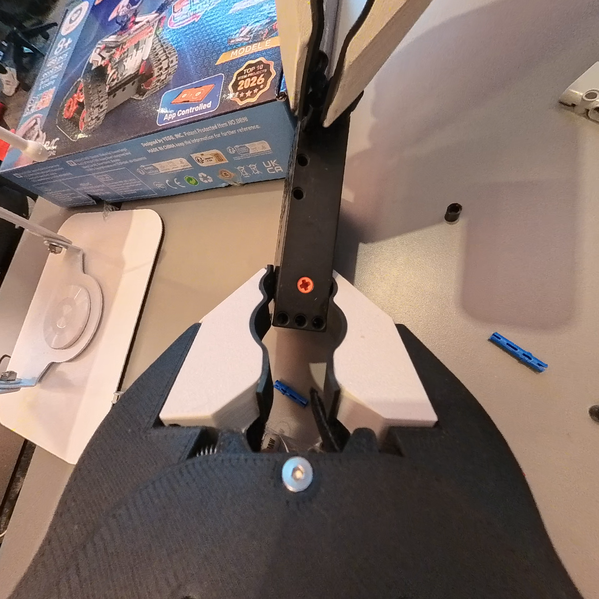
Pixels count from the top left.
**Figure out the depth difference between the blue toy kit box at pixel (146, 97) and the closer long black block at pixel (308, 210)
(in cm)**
Roughly 7 centimetres.

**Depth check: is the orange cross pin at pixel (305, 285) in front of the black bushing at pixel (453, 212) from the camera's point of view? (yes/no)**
Yes.

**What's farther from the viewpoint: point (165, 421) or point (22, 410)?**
Point (22, 410).

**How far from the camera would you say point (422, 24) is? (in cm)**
Roughly 19 centimetres.

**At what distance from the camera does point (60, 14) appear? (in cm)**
Roughly 247 centimetres.

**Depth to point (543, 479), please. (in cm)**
Roughly 11 centimetres.

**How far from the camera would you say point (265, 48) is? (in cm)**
Roughly 15 centimetres.

